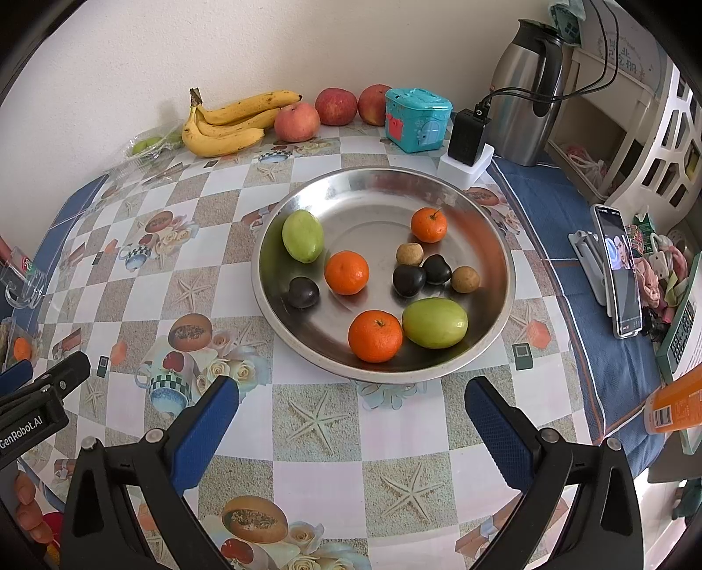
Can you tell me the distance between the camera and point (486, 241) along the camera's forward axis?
0.24 meters

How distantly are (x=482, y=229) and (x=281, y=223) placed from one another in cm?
20.1

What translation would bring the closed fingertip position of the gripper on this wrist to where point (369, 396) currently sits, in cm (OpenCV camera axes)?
(1.4, 3.5, 6.5)

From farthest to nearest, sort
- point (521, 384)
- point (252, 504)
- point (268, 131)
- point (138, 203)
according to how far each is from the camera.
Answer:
point (268, 131)
point (138, 203)
point (521, 384)
point (252, 504)

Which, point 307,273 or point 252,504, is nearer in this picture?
point 252,504

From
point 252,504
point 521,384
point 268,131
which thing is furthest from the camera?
point 268,131

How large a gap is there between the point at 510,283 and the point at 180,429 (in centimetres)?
24.1

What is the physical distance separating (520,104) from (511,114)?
0.03 meters

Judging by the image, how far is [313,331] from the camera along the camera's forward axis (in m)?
0.21

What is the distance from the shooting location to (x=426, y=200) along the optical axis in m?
0.28

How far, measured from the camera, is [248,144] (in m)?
0.35

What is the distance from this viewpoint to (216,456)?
16.9 cm

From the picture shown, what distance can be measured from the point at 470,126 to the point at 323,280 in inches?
9.70

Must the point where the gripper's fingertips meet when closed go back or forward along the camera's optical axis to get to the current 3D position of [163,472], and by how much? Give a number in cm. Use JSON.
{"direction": "back", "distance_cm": 8.2}

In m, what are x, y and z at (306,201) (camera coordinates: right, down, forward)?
(-0.045, -0.105, 0.265)

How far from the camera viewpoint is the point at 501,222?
0.28m

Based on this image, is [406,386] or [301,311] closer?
[406,386]

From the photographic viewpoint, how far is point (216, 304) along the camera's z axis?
23.5 cm

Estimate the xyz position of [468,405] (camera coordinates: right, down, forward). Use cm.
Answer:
(5.0, 4.3, 9.9)

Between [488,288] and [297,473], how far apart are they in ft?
0.73

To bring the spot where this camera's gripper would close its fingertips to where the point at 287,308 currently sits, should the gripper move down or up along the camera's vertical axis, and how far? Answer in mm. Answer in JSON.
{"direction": "up", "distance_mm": 31}

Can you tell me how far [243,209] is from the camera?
29.4 cm

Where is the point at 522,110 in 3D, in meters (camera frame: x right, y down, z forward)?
(0.276, -0.306, 0.282)

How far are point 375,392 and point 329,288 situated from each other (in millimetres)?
99

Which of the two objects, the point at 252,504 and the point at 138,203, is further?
the point at 138,203

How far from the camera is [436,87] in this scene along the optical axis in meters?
0.39

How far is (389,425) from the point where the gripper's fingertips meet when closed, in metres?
0.08
